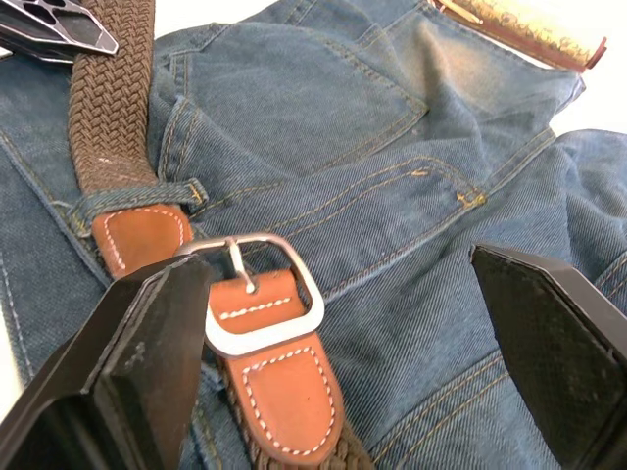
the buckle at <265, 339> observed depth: 11.8 cm
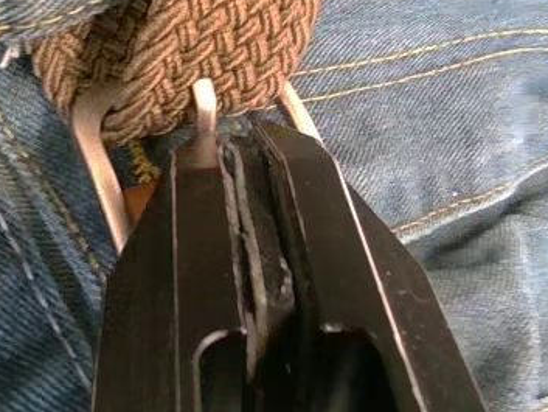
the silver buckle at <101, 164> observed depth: 9.4 cm
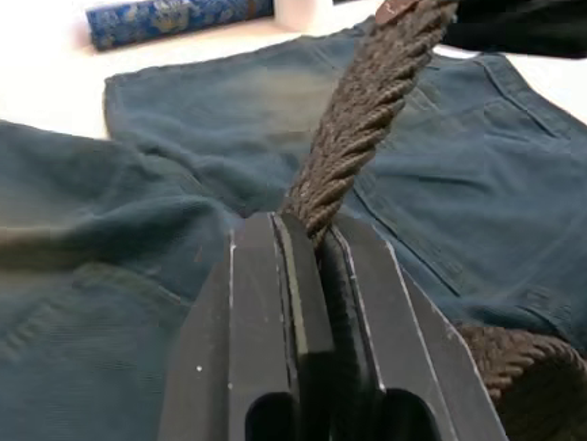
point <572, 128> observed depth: 35.9 cm
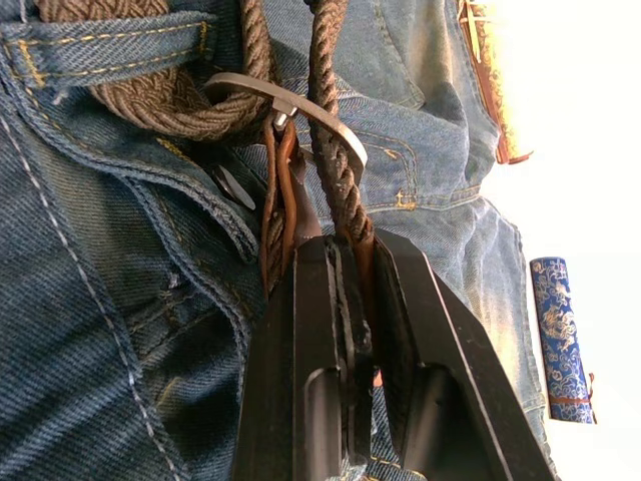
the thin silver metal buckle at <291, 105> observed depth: 8.9 cm
